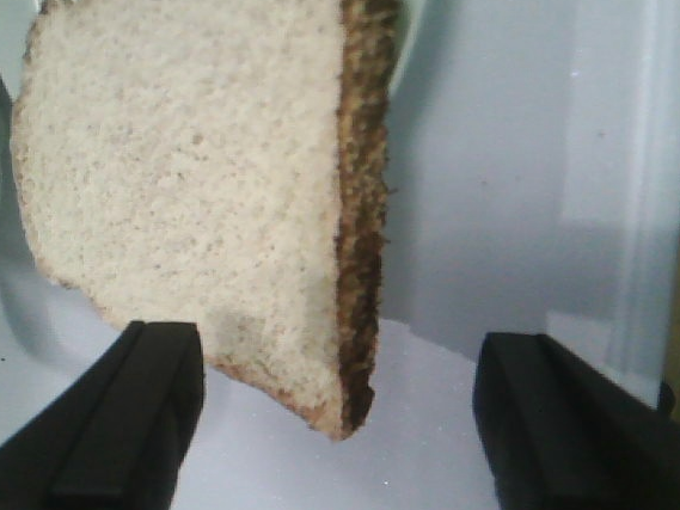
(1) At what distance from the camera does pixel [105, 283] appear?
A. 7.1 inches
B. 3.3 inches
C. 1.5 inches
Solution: A
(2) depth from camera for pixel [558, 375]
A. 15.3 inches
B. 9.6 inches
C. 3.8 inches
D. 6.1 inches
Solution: C
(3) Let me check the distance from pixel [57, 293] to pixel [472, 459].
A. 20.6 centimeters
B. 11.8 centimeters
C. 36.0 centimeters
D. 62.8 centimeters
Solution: A
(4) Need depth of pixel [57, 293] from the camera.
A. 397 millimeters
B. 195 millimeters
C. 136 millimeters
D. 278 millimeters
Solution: D
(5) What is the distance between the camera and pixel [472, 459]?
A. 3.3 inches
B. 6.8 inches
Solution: B
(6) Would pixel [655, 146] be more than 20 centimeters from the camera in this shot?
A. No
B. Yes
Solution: A
